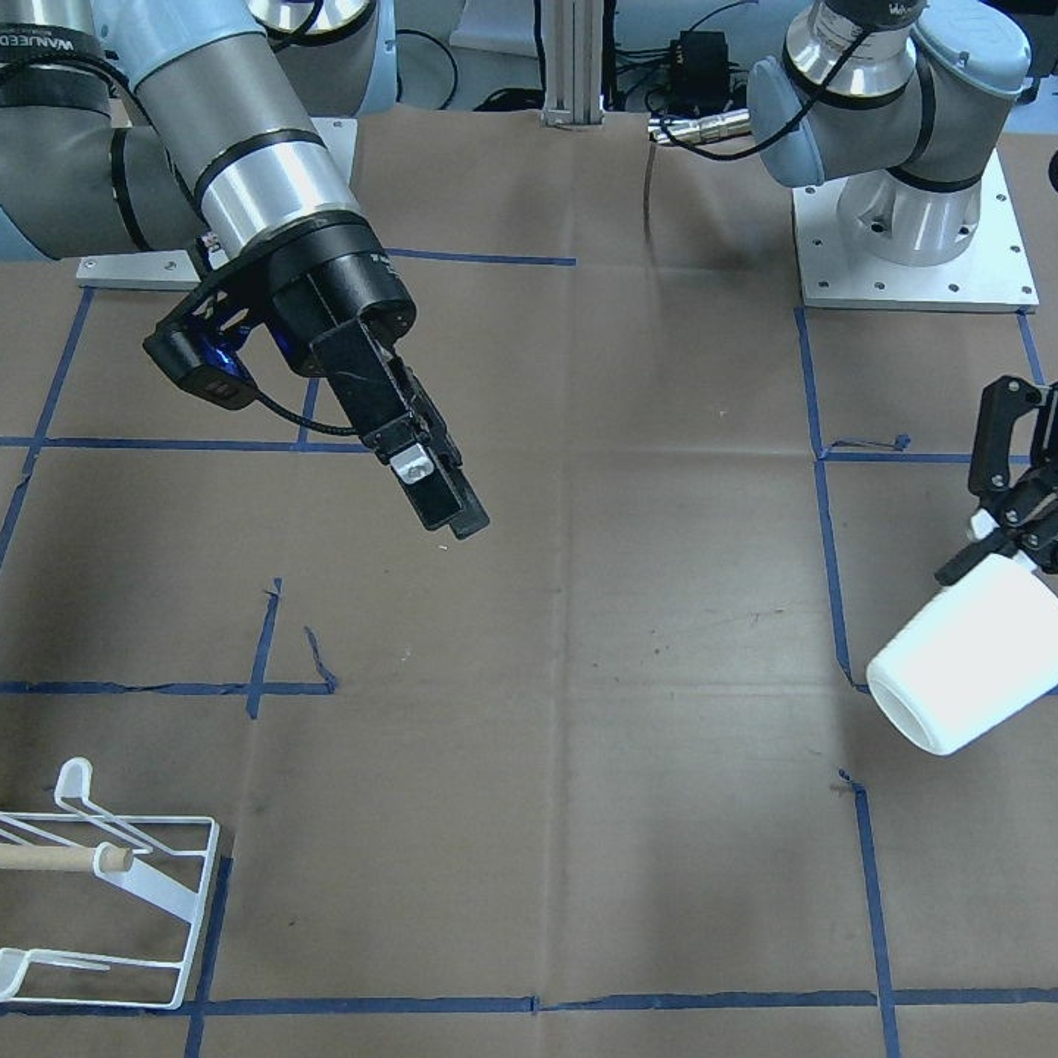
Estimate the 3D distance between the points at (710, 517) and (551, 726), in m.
0.244
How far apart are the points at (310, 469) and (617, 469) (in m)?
0.285
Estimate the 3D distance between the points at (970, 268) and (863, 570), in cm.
38.9
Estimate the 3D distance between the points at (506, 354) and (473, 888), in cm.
51.4
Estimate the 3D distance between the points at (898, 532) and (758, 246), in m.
0.371
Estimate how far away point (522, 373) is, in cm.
100.7
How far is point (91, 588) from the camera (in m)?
0.878
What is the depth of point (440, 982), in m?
0.739
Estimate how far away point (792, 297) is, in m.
1.085
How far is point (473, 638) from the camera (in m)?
0.872
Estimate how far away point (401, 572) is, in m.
0.903
